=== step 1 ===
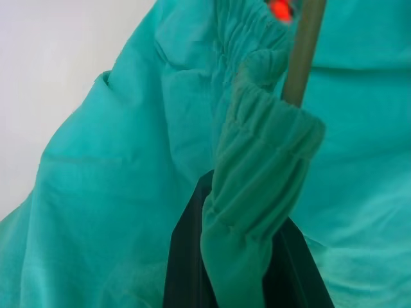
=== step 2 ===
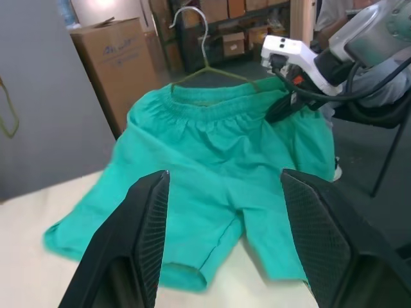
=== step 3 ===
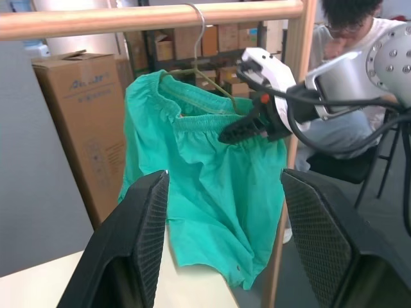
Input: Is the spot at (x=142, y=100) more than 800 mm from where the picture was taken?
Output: no
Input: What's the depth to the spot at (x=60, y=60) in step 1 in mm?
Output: 207
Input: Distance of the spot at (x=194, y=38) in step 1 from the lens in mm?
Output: 116
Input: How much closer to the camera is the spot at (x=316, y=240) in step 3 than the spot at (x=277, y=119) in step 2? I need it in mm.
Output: 288
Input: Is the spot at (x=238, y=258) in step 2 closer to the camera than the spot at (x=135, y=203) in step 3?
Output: no
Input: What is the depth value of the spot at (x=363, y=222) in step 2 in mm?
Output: 65
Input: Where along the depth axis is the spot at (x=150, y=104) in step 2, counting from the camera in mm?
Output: 400
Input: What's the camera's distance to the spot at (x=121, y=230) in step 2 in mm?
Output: 66
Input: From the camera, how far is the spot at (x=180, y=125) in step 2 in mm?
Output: 399
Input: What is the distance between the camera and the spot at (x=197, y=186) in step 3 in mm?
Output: 386
